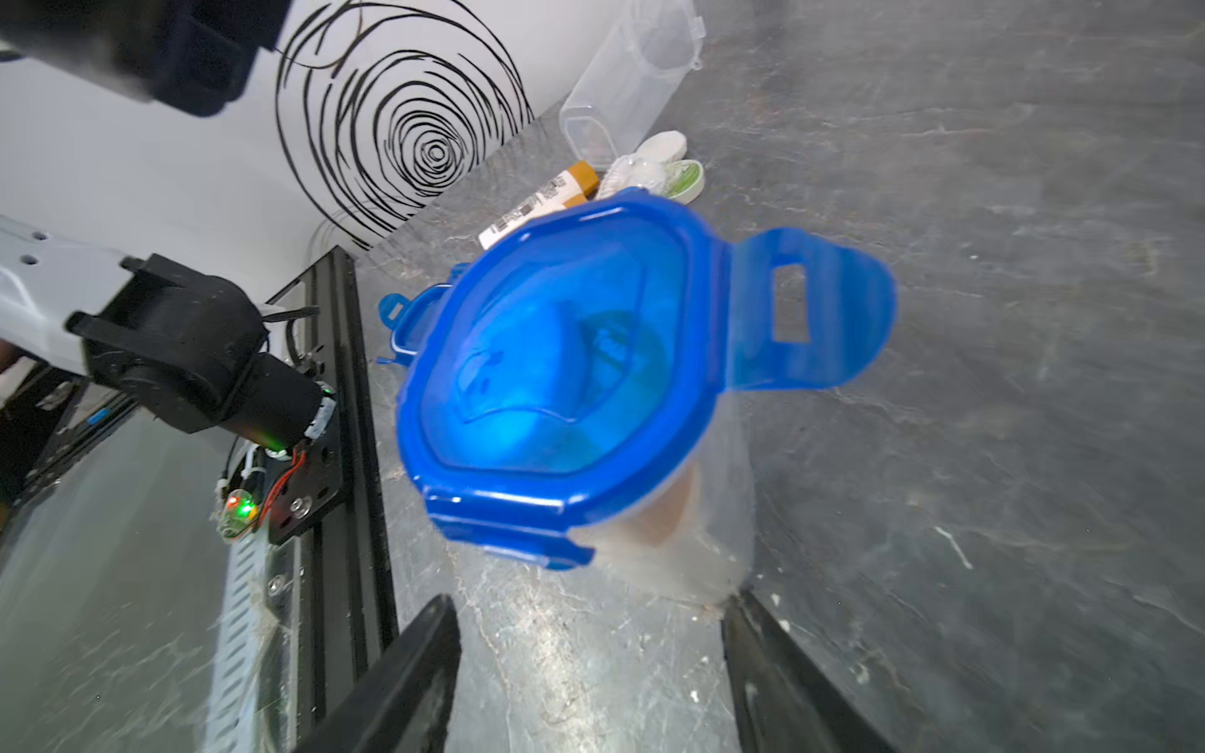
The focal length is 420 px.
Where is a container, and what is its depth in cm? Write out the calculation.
Pixel: (646, 56)
Opposite edges: (595, 54), (668, 100)
Span in the image = √((668 - 595)² + (100 - 54)²) = 86 px
Actual span ≈ 8.0 cm
Distance = focal length · actual span / span in the image = 420 · 8.0 / 86 = 39.1 cm
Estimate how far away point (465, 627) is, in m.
0.23
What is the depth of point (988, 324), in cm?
19.7
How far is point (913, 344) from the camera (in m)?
0.21
